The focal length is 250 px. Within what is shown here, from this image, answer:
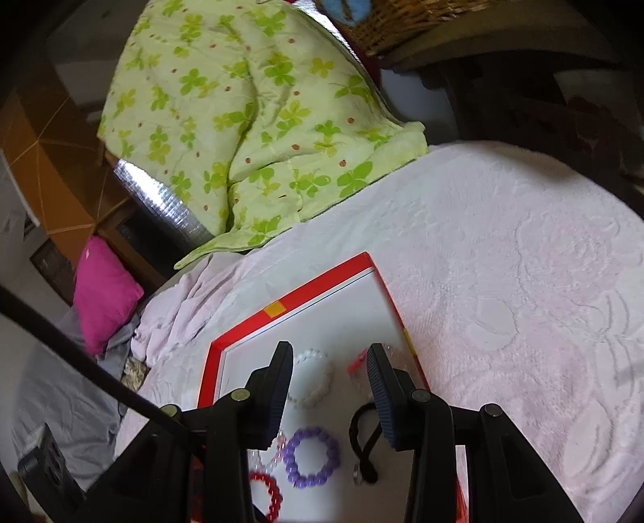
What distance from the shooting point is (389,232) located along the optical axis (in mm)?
334

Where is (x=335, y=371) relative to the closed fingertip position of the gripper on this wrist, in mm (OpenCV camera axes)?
(8, 47, 95)

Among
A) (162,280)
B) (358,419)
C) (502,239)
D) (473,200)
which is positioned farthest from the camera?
(162,280)

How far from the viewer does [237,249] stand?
24.21 inches

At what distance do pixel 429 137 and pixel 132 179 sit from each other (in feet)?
3.928

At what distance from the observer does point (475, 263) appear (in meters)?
0.219

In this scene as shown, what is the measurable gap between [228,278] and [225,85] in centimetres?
59.9

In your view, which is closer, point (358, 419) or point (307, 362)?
point (358, 419)

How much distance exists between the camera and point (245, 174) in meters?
0.682

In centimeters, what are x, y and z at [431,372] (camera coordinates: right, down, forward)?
(8.6, 7.3, 18.0)

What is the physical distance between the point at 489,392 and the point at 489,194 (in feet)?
0.846

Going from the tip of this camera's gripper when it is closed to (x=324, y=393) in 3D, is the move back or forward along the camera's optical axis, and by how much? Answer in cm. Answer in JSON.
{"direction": "forward", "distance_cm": 8.3}

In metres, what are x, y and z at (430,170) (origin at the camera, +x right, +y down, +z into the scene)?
(0.188, -0.205, 0.388)

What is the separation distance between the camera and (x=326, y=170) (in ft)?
1.939

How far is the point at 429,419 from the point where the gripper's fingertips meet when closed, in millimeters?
74

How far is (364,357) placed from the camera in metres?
0.216

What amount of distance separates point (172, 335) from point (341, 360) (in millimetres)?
503

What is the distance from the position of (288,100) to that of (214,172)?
32.3cm

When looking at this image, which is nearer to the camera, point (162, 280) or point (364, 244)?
point (364, 244)

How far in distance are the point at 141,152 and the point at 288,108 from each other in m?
0.575

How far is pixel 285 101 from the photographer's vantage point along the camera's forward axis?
0.599 meters

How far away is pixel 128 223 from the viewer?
774 mm

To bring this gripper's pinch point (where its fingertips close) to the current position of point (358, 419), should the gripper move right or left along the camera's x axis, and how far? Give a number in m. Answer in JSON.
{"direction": "right", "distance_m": 0.025}

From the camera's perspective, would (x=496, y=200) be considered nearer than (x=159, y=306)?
Yes

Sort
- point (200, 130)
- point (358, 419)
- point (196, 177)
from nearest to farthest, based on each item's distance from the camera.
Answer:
point (358, 419)
point (200, 130)
point (196, 177)

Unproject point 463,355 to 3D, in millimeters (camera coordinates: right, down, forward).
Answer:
(111, 58, 174)

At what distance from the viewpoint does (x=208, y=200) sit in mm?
728
